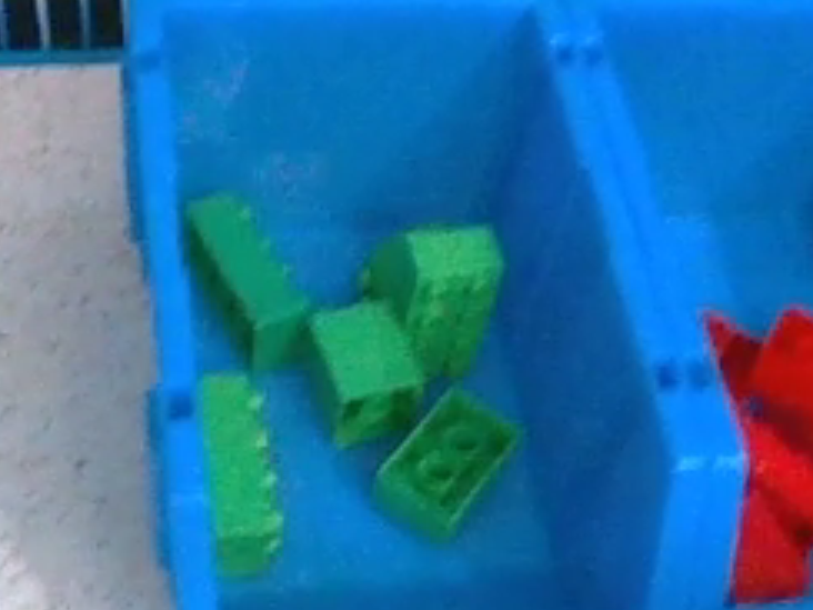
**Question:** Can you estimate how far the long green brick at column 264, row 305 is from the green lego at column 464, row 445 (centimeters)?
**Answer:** 8.8 cm

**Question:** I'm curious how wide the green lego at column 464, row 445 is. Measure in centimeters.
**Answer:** 3.4 cm

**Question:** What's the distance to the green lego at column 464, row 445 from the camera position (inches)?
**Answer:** 18.5 in

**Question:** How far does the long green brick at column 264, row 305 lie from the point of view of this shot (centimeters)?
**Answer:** 47.1 cm

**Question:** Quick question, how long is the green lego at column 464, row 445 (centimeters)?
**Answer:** 5.2 cm

